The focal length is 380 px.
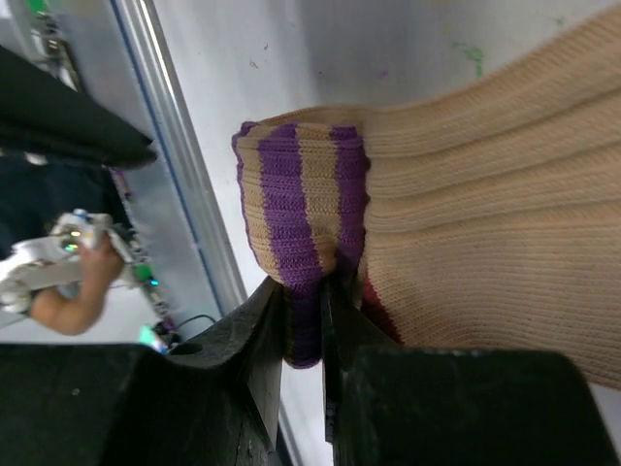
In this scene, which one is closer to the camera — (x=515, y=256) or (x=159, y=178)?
(x=515, y=256)

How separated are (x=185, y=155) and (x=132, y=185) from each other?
31.6 centimetres

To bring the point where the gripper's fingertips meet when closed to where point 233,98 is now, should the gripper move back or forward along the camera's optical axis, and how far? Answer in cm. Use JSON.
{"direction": "forward", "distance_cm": 4.6}

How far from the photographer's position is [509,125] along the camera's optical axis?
74 mm

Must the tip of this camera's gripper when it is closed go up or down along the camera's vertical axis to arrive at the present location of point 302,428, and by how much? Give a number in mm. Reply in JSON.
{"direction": "down", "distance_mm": 143}

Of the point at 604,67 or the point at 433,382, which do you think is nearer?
the point at 433,382

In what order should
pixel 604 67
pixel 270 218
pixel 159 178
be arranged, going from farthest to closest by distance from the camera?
1. pixel 159 178
2. pixel 270 218
3. pixel 604 67

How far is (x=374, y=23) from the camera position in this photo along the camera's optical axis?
0.347 ft

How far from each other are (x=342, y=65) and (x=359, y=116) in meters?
0.025

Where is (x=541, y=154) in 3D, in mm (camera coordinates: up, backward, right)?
(15, -73, 43)

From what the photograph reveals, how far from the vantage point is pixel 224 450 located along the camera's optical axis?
63 millimetres

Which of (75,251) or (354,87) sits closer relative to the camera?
(354,87)

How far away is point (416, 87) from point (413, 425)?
0.302ft

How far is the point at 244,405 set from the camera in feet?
0.207

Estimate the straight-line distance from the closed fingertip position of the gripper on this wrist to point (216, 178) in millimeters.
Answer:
137

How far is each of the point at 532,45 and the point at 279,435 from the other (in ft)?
1.227

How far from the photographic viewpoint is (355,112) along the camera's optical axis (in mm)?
111

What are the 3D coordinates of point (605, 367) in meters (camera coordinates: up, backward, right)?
(-0.029, -0.080, 0.061)

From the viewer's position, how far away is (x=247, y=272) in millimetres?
275

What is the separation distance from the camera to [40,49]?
2.303ft

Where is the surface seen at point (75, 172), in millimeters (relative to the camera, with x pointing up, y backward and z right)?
(140, -902, -580)

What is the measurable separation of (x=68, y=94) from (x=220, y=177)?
0.517 ft

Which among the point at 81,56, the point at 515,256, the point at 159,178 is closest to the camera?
the point at 515,256

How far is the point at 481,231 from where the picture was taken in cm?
8.9

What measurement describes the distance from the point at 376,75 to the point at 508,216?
0.057m

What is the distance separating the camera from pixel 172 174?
1.085 feet

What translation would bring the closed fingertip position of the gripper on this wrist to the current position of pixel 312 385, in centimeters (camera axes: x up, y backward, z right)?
(-8.3, -10.2, 0.2)
